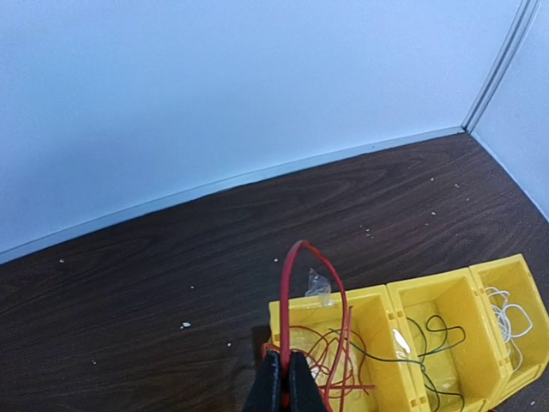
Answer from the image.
<question>Could you estimate how far the spot at pixel column 134, row 137 is from the camera? No need to be exact.</question>
<answer>about 33 centimetres</answer>
<question>Is the spot at pixel column 111, row 230 or the spot at pixel column 111, row 331 the nearer one?</question>
<answer>the spot at pixel column 111, row 331</answer>
<question>What is the Euclidean distance between the spot at pixel column 38, row 174 and the spot at pixel column 286, row 214? No need to be exact.</question>
<answer>about 35 centimetres</answer>
<question>Can you tell how far the spot at pixel column 250, row 142 is from the camera? No need to be exact.</question>
<answer>about 43 centimetres</answer>
